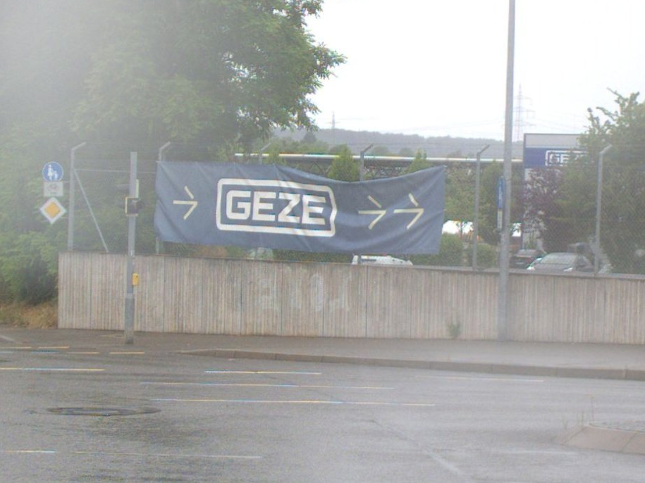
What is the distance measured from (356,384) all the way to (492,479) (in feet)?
41.4

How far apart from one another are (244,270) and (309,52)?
22.7 feet

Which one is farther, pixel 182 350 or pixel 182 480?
pixel 182 350

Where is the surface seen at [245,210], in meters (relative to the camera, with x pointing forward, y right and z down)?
(44.22, -1.40, -0.57)

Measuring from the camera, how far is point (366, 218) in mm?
42184

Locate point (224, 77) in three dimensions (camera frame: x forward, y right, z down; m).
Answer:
(49.03, -1.99, -3.30)

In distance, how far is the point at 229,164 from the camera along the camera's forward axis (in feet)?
146

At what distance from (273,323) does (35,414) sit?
2056cm

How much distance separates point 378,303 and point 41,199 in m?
13.1

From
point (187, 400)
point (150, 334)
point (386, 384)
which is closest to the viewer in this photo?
point (187, 400)

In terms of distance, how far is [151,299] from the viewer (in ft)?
136

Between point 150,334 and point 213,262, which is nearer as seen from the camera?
point 150,334

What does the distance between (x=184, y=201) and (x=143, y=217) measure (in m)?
3.74

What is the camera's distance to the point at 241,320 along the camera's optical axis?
44.1 meters

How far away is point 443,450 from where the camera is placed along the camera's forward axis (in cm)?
1911

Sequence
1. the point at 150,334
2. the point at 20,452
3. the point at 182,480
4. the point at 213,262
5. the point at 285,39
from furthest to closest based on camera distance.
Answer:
the point at 285,39, the point at 213,262, the point at 150,334, the point at 20,452, the point at 182,480

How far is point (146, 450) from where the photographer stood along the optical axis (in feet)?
61.3

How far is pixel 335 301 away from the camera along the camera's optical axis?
42501 mm

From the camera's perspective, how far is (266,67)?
163ft

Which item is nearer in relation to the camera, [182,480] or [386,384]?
[182,480]

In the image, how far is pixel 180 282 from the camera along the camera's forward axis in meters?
45.2

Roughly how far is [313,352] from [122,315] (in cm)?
1066

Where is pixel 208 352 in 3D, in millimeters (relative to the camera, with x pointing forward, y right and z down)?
(38129, -1801, 1739)
